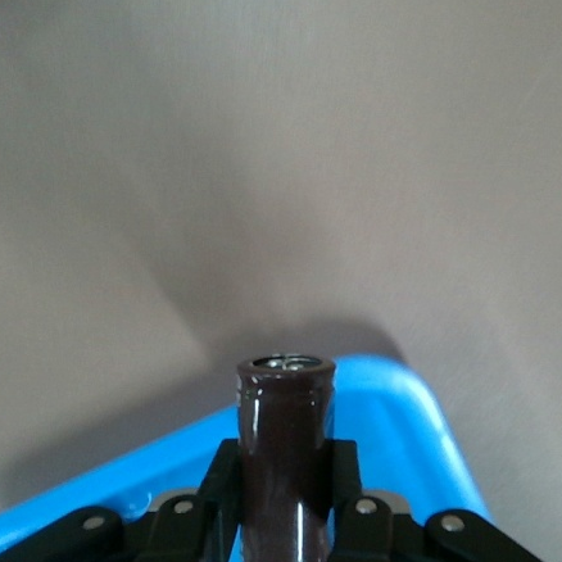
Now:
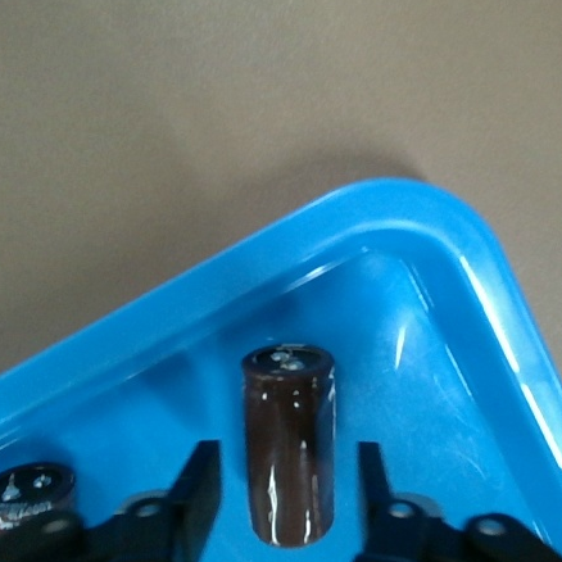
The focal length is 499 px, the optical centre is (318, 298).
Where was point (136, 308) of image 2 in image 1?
[198, 430]
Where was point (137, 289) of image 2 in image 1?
[190, 401]
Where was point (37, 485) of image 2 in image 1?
hidden
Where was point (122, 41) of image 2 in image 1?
[191, 241]
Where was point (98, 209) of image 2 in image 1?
[166, 347]
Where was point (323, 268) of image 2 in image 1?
hidden
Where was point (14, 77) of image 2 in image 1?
[116, 261]
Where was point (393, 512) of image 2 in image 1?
on the gripper
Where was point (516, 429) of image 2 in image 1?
hidden
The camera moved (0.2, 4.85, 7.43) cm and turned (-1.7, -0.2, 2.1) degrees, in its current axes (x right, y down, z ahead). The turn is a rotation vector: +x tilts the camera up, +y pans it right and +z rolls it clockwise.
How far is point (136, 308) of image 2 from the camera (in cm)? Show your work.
In image 1: (198, 430)
Lens distortion: small
Corrected for the turn = (198, 430) rotated by (1.7, 0.2, -2.1) degrees = (205, 418)
Disparity in y = 418 - 308 = 110 px
Pixels from centre = 418 - 298 = 120 px
Depth = (focal length * move down - pixels from centre * move ahead) / disparity = (499 * 4.85 - 120 * 7.43) / 110 = (2420.15 - 891.6) / 110 = 1528.55 / 110 = 13.9 cm
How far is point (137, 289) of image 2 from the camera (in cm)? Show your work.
In image 1: (190, 401)
Lens distortion: small
Corrected for the turn = (190, 401) rotated by (1.7, 0.2, -2.1) degrees = (196, 390)
Disparity in y = 390 - 289 = 101 px
Pixels from centre = 390 - 298 = 92 px
Depth = (focal length * move down - pixels from centre * move ahead) / disparity = (499 * 4.85 - 92 * 7.43) / 101 = (2420.15 - 683.56) / 101 = 1736.59 / 101 = 17.2 cm
